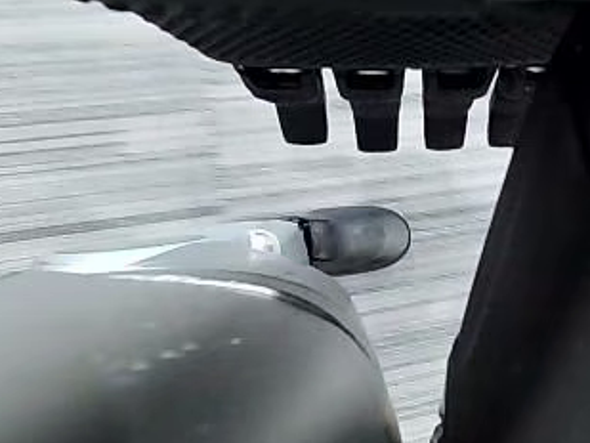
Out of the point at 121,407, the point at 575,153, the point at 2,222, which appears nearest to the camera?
the point at 575,153

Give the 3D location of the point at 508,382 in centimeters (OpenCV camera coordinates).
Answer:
(2.4, 1.8, 6.1)

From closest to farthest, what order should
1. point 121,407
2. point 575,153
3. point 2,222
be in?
1. point 575,153
2. point 121,407
3. point 2,222

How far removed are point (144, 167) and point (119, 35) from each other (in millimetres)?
140

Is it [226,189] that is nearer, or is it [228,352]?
[228,352]

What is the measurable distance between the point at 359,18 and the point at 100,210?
0.58 meters

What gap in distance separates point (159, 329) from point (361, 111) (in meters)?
0.09

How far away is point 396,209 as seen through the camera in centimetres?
63.1

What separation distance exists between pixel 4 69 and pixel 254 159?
0.25 m

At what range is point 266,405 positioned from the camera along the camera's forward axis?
8.4cm

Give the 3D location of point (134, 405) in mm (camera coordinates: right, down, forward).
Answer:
(-19, 23, 79)

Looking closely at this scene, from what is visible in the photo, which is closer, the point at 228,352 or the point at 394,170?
the point at 228,352

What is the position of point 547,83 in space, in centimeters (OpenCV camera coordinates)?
(2.6, -1.5, 5.7)

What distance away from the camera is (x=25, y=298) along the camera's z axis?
0.11m

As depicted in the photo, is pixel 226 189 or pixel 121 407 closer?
pixel 121 407

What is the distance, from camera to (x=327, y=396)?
8.9 cm

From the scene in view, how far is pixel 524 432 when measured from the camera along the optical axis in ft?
0.20

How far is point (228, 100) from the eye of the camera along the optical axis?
2.108 feet

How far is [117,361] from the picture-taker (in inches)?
3.37

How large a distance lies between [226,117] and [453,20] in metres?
0.58

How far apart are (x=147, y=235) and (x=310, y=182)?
168mm

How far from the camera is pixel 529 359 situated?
57 mm

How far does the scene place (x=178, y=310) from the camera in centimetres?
9.5
